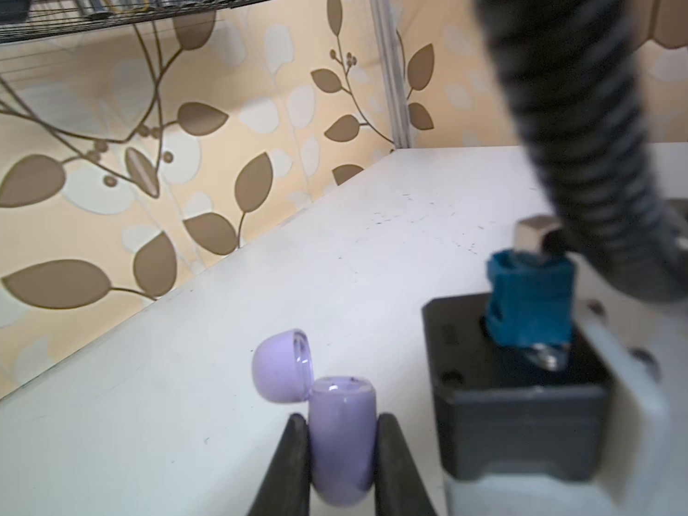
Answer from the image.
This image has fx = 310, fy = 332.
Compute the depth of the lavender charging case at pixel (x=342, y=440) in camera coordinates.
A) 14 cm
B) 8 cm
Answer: B)
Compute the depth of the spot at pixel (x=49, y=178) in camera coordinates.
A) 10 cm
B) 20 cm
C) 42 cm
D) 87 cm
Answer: C)
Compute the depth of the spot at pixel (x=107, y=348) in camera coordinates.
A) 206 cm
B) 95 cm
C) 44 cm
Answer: C)
